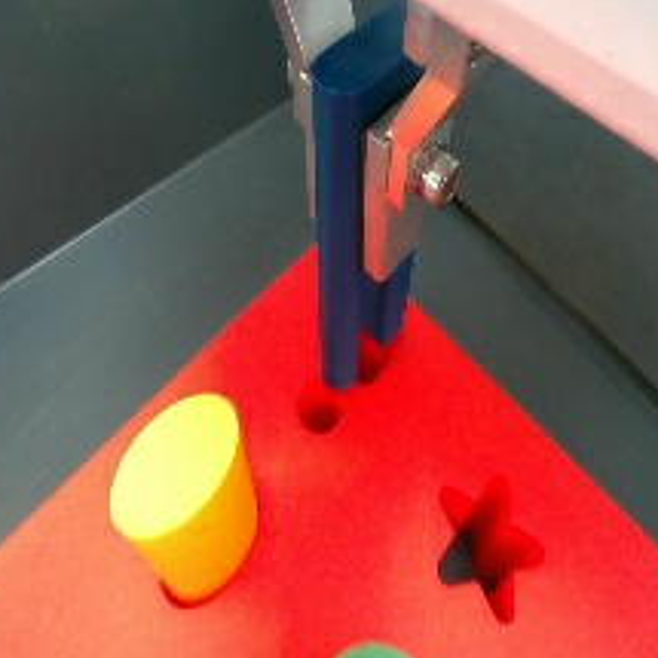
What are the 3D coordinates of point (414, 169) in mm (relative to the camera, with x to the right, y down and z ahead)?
(21, -29, 113)

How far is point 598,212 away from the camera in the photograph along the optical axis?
25.2 cm

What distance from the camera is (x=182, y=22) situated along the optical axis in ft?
0.907

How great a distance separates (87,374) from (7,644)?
0.114m

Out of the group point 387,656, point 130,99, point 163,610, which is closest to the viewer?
point 387,656

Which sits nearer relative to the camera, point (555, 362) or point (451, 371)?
point (451, 371)

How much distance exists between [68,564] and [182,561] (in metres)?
0.055

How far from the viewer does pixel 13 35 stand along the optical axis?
22.9 cm

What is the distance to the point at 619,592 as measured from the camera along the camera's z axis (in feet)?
0.517

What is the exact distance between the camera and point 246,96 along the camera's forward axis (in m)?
0.323

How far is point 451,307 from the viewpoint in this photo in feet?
0.883

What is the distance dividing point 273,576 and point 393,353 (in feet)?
0.262

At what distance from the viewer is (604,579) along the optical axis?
15.9 cm

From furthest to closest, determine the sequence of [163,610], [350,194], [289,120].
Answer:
1. [289,120]
2. [163,610]
3. [350,194]

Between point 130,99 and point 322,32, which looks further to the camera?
point 130,99

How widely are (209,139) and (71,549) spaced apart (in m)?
0.217

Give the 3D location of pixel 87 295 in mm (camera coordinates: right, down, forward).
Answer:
(-135, -14, 267)

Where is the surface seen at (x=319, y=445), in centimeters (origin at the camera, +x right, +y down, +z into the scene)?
(-0.3, 3.2, 17.9)

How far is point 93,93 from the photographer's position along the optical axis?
261 mm

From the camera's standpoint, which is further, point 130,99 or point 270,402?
point 130,99

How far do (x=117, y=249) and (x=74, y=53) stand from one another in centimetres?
8.1

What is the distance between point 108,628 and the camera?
0.151 metres

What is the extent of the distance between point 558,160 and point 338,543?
0.205 meters
